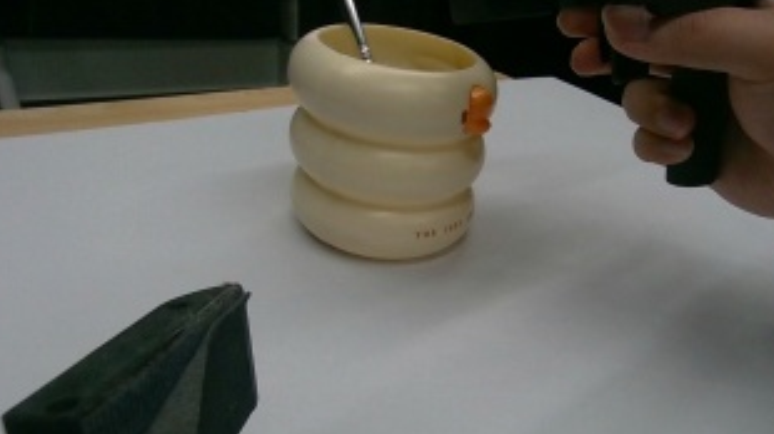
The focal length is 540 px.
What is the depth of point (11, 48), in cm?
127.2
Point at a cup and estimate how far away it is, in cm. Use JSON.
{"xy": [390, 123], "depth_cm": 23.9}
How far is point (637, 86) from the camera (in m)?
0.247
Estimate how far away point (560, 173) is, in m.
0.431
